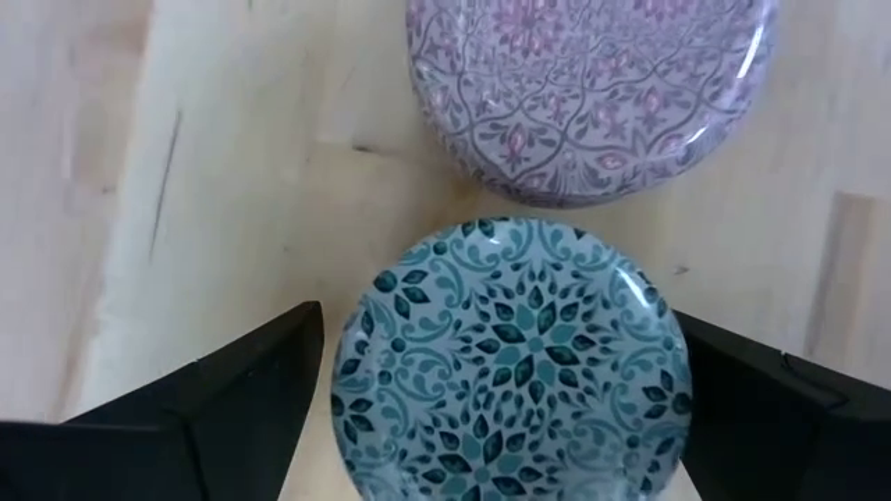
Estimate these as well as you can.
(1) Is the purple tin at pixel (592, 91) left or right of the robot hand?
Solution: Easy: right.
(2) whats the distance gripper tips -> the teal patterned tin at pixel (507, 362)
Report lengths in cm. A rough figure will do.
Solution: It's 4 cm.
